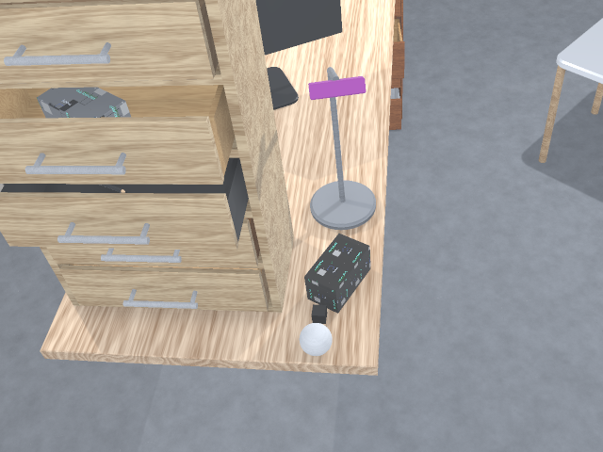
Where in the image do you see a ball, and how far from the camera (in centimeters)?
(316, 339), 114.5 centimeters

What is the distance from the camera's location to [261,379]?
2088mm

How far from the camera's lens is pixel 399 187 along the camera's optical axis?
8.510ft

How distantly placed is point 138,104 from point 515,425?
55.68 inches

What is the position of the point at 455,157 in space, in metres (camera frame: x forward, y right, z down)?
(2.677, 0.606, -0.269)

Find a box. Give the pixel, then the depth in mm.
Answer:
(337, 272), 1217 mm

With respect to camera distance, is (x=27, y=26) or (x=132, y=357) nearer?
(x=27, y=26)

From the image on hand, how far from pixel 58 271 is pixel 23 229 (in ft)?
0.747

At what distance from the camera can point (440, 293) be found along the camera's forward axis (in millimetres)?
2239

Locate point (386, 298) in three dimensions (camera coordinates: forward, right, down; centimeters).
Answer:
(224.6, 28.2, 24.1)

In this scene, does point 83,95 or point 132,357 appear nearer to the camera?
point 83,95

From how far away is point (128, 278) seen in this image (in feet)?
3.965

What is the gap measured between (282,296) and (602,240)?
150.9 cm

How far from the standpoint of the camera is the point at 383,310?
7.270 ft

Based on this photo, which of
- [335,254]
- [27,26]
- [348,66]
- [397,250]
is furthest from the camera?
[397,250]

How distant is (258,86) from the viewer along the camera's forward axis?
1.028m

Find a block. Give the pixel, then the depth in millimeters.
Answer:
(318, 314), 1213 millimeters

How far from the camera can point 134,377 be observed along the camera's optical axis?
2138 mm

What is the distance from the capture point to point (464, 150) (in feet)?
8.861

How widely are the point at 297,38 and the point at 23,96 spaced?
76.4 cm
